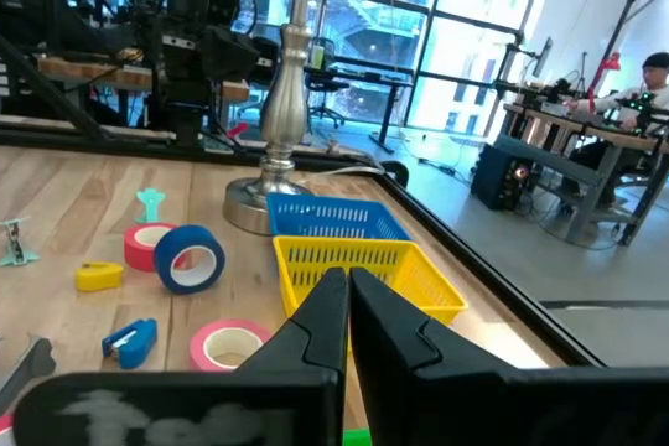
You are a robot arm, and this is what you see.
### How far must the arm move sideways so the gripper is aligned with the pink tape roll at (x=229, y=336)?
0.078 meters to the left, approximately.

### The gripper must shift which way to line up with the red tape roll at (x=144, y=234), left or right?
Left, as far as I can tell.

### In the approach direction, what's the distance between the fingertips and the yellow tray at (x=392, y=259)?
I'd say 0.291 meters.

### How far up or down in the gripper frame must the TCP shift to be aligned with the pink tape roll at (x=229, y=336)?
Around 0.135 meters down, I think.

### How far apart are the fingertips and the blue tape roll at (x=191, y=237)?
Distance is 0.279 meters.

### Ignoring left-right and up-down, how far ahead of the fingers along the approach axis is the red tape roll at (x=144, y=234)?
0.296 meters in the pointing direction.

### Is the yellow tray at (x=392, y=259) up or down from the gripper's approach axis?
To aim directly at the yellow tray at (x=392, y=259), the end effector must shift, in its own frame, down.

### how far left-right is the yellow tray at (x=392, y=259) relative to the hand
I'd say 0.067 meters to the right.

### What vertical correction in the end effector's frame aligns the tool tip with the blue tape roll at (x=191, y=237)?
It's 0.083 meters down in the gripper's frame.

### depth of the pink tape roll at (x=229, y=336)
0.310 meters.

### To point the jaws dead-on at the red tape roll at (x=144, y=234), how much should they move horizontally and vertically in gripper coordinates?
Shift 0.193 meters to the left and 0.105 meters down.

